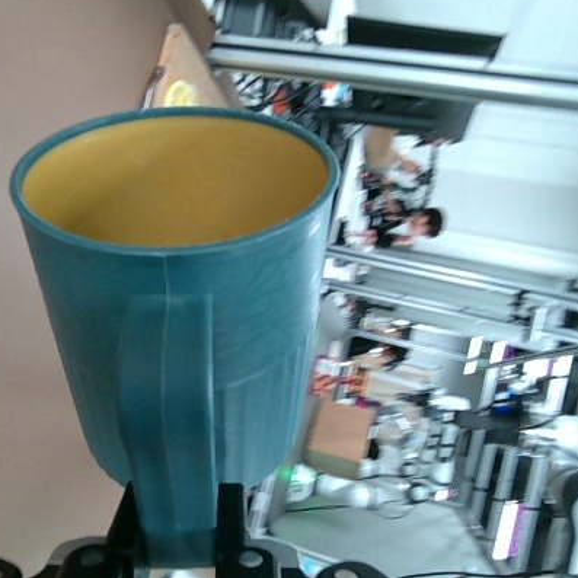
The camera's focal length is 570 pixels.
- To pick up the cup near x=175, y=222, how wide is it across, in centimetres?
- 6.3 centimetres or so.
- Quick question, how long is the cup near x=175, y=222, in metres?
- 0.109 metres or so.
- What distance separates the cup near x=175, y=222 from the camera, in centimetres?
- 17.5 centimetres, roughly.
